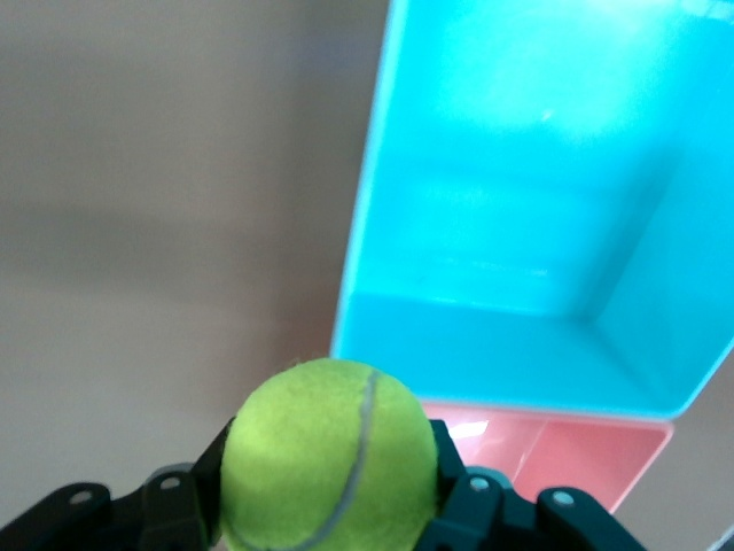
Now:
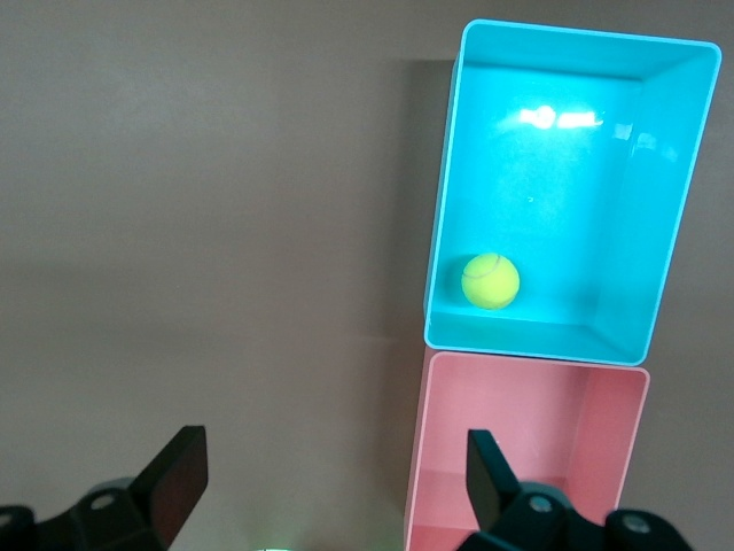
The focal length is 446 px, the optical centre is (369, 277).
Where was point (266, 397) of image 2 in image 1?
[90, 393]
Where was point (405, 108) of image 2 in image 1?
out of view
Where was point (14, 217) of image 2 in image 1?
out of view
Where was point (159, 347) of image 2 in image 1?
out of view
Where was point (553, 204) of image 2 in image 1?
[582, 129]
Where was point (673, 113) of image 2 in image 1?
out of view
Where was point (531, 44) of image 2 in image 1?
out of view
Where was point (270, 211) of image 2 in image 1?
[32, 90]
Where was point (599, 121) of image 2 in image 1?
out of view
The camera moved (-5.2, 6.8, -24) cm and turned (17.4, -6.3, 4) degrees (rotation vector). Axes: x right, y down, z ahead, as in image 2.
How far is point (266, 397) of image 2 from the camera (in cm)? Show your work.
Same point in image 1: (90, 393)
Lens distortion: small
With the camera's turn undone = (90, 393) rotated by (-17.4, 6.3, -4) degrees = (135, 562)
Shift in y = 562 − 397 = 165 px
Pixels from centre = 562 − 277 = 285 px
Depth = (focal length × move down − pixels from centre × move ahead) ÷ shift = (446 × 6.8 − 285 × (-24)) ÷ 165 = (3032.8 − (-6840)) ÷ 165 = 9872.8 ÷ 165 = 59.8 cm
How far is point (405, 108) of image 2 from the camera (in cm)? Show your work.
Same point in image 1: out of view, so can't triangulate
Depth ≈ 51.2 cm
